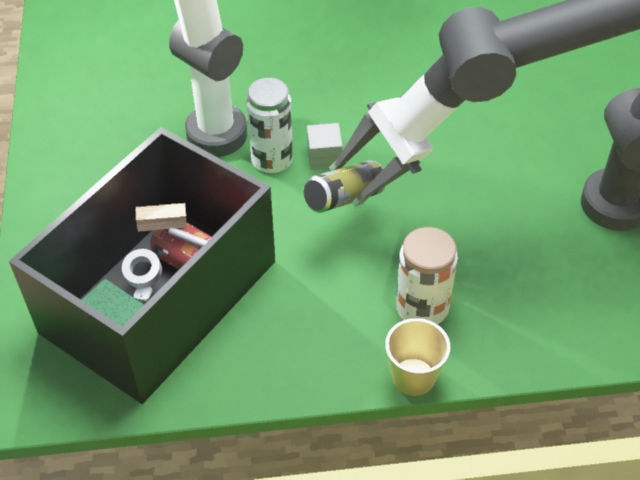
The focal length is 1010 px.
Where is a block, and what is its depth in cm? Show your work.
Position in the image: (161, 217)
Edge pixels: (136, 219), (185, 215)
Apparent size = √((185 − 136)² + (219 − 215)²) = 49 px
Physical size ≈ 6.9 cm
Distance from the camera = focal length × physical size / apparent size = 1010 × 6.9 / 49 = 142.2 cm
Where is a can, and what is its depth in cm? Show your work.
Position in the image: (340, 186)
Edge pixels: (339, 169), (349, 203)
Apparent size = √((349 − 339)² + (203 − 169)²) = 35 px
Physical size ≈ 5.2 cm
Distance from the camera = focal length × physical size / apparent size = 1010 × 5.2 / 35 = 150.1 cm
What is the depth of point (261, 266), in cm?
149.1
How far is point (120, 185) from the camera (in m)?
1.433
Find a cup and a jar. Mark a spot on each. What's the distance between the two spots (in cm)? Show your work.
Cup: pixel (417, 354), depth ≈ 140.5 cm
Jar: pixel (270, 125), depth ≈ 154.9 cm
Gap across the image ≈ 39.5 cm
Depth gap = 154.9 − 140.5 = 14.4 cm
Total distance = √(gap across the image² + depth gap²) = √(39.5² + 14.4²) = 42.0 cm
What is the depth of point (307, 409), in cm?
136.9
